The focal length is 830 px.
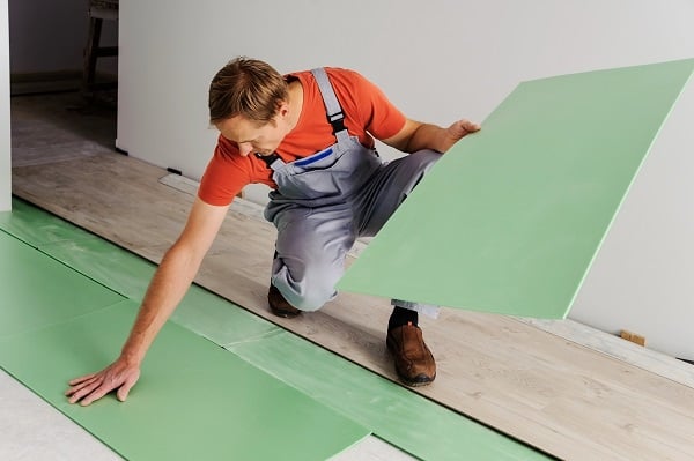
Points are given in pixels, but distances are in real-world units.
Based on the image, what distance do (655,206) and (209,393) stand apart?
1.57 metres

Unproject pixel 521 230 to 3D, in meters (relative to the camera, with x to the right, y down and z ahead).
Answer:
(0.30, 0.00, 1.44)

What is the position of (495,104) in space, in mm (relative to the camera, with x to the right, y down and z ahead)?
(548, -465, 3049)

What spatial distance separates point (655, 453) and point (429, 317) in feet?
2.87

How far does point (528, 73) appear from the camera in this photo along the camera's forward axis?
295cm

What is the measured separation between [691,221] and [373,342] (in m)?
1.11

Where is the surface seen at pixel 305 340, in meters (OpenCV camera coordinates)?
(-0.13, 0.36, 2.67)

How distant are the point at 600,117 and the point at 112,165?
10.5 ft

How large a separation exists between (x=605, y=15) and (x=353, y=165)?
38.6 inches

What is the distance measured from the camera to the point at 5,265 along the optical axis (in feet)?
9.77

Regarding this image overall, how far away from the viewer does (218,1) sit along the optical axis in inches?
158

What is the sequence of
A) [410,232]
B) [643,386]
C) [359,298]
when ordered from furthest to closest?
[359,298]
[643,386]
[410,232]

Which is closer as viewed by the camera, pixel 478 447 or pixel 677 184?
pixel 478 447

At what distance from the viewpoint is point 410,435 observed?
7.16 feet

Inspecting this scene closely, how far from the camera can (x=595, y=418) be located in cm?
234

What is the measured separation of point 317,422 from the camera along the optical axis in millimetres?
2184

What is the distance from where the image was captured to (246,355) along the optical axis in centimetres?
252

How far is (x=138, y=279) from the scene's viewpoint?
302cm

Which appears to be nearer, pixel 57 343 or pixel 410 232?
pixel 410 232

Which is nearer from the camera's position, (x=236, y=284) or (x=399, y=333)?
(x=399, y=333)

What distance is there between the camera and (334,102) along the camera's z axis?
8.00 ft

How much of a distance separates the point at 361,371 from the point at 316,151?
68 cm

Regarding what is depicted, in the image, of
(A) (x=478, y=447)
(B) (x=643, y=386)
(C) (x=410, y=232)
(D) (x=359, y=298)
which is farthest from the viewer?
(D) (x=359, y=298)
